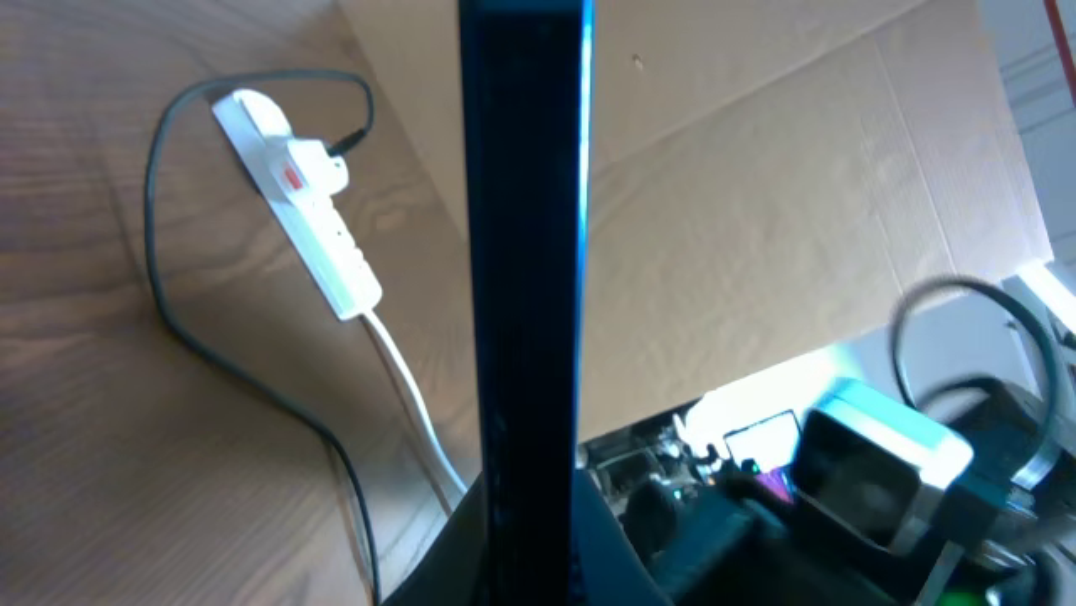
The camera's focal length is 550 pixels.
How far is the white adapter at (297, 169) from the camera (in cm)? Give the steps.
Physical size ≈ 20.7 cm
Endpoints: (248, 90), (378, 300)
Size in pixels = √((378 − 248)² + (300 − 90)²) = 247 px
Depth = focal length × physical size ÷ size in pixels = 550 × 20.7 ÷ 247 = 46.1 cm
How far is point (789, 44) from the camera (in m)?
0.77
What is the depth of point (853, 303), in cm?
85.6
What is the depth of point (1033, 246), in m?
0.79
